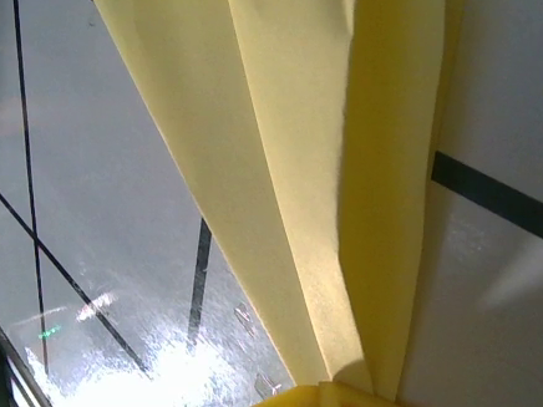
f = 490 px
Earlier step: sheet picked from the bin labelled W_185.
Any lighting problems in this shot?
Strong glare, blown out at bottom left
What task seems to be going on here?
It looks like something yellow and creased is being held or handled over a shiny surface, possibly as part of a folding task.
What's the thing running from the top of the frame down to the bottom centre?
It looks like a folded sheet of yellow paper.
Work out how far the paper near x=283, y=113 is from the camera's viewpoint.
3.1 in
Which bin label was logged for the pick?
W_185
